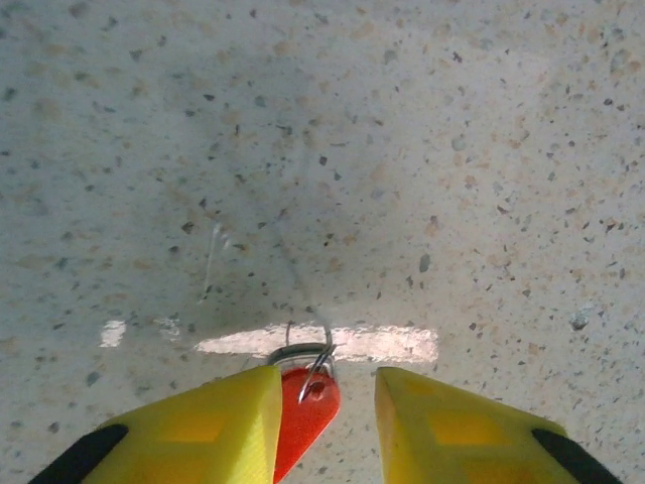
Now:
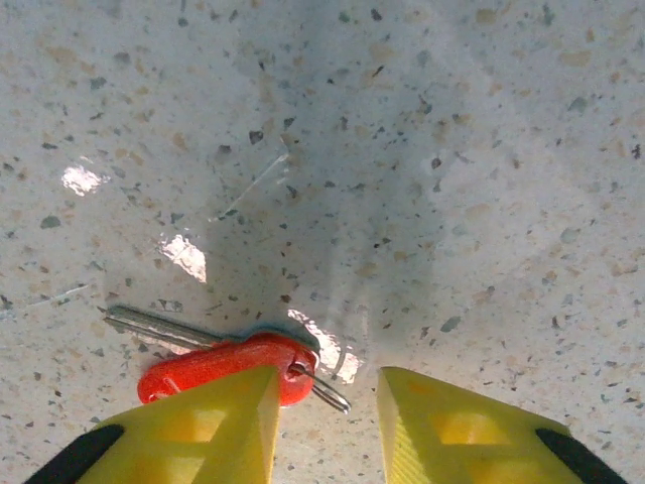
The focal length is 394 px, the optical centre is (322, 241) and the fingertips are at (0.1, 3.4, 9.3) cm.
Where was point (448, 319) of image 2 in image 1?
[420, 260]
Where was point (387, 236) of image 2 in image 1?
[328, 232]
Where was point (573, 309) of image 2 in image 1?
[506, 191]
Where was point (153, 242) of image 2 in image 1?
[170, 345]
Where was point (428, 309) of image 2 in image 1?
[399, 262]
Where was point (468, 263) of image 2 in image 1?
[401, 212]
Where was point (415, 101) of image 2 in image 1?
[277, 131]
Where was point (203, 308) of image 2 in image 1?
[237, 369]
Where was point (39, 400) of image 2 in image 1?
out of view
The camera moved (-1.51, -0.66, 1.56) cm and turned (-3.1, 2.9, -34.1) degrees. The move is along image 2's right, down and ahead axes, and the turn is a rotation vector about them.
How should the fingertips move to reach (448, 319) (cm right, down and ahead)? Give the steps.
Match in image 1: (420, 260)
Lens distortion: small
Without the rotation = (420, 260) rotated by (3.1, -2.9, 34.1) degrees = (379, 285)
Disparity in x = 379 - 448 = -69 px
Pixels from centre = 379 - 322 = 57 px
Depth = (focal length * move right - pixels from centre * move ahead) / disparity = (394 * (-1.51) - 57 * 1.56) / (-69) = (-594.94 - 88.92) / (-69) = -683.86 / (-69) = 9.9 cm
Right of the camera = (x - centre x) * depth / focal length = (448 - 322) * 9.9 / 394 = 3.2 cm
Down from the camera = (y - centre y) * depth / focal length = (319 - 241) * 9.9 / 394 = 2.0 cm
Offset = (right, down, depth) - fingertips = (3.2, 2.0, 9.9) - (0.1, 3.4, 9.3) = (3.1, -1.4, 0.6) cm
Would closing now pinch that exact spot? maybe
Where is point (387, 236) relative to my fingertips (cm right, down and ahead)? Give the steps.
Match in image 1: (328, 232)
Lens distortion: small
Without the rotation = (328, 232) rotated by (3.1, -2.9, 34.1) degrees = (319, 211)
Disparity in x = 319 - 387 = -68 px
Pixels from centre = 319 - 322 = -3 px
Depth = (focal length * move right - pixels from centre * move ahead) / disparity = (394 * (-1.51) - (-3) * 1.56) / (-68) = (-594.94 - (-4.68)) / (-68) = -590.26 / (-68) = 8.7 cm
Right of the camera = (x - centre x) * depth / focal length = (387 - 322) * 8.7 / 394 = 1.4 cm
Down from the camera = (y - centre y) * depth / focal length = (236 - 241) * 8.7 / 394 = -0.1 cm
Offset = (right, down, depth) - fingertips = (1.4, -0.1, 8.7) - (0.1, 3.4, 9.3) = (1.3, -3.5, -0.6) cm
Would closing now pinch that exact spot? no
